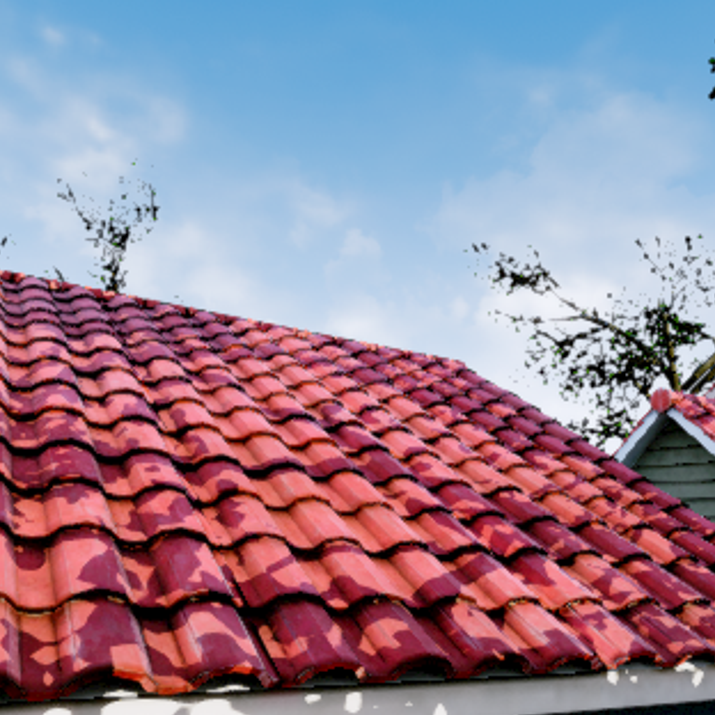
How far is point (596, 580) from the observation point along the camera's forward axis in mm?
5071

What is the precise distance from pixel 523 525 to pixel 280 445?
6.53ft

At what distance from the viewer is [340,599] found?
3.88 metres

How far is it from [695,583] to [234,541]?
369 centimetres

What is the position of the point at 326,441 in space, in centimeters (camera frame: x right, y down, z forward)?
(-26, 70, 586)

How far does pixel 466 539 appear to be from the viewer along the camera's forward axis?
488cm

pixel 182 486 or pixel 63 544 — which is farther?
pixel 182 486

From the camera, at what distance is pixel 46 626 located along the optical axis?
300 centimetres

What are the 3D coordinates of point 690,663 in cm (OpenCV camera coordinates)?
(206, 191, 455)

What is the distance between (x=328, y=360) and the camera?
327 inches

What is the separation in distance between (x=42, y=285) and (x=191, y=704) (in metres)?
5.94

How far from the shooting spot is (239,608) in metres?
3.52

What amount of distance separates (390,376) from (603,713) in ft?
15.1

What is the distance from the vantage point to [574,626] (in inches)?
175

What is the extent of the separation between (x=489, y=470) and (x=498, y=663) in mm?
2811

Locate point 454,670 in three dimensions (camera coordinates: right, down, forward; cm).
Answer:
(48, 157, 359)

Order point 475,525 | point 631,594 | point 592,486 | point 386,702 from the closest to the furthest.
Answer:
point 386,702 → point 631,594 → point 475,525 → point 592,486

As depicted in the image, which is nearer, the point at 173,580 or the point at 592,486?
the point at 173,580

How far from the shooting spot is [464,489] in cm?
581

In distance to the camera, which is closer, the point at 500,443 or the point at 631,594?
the point at 631,594

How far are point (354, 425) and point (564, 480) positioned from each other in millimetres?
2127

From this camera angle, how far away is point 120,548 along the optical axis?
371cm

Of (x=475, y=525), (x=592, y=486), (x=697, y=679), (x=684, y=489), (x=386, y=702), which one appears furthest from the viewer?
(x=684, y=489)
